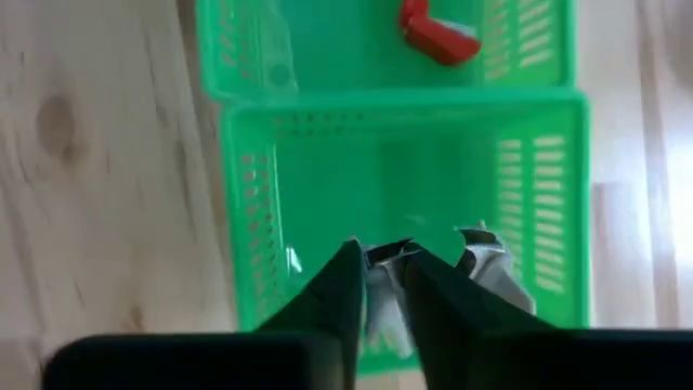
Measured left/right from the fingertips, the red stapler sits 0.03 metres to the right.
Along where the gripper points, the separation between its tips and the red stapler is 0.10 metres.
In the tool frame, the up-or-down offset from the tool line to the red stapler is 0.07 metres up.
